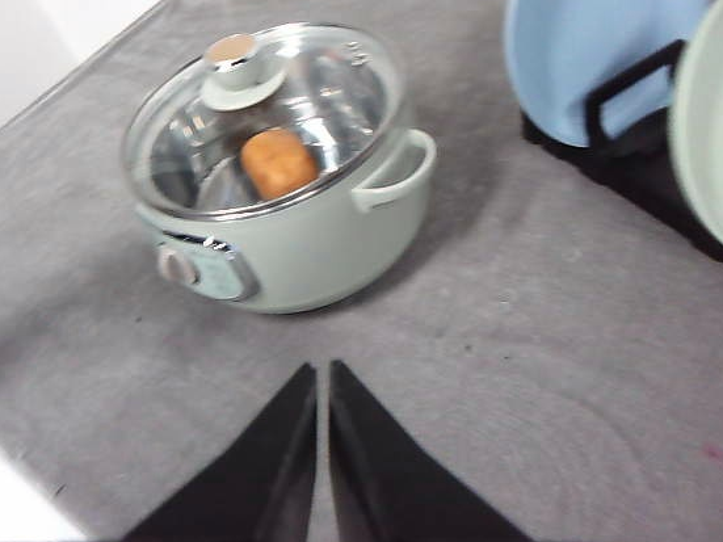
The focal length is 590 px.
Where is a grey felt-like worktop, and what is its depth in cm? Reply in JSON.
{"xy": [520, 360], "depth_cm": 42.4}
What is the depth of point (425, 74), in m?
0.685
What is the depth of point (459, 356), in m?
0.438
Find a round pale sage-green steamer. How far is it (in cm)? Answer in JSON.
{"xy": [284, 255], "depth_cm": 42.6}
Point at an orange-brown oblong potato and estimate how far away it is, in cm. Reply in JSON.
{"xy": [278, 164], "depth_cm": 49.3}
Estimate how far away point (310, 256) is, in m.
0.431
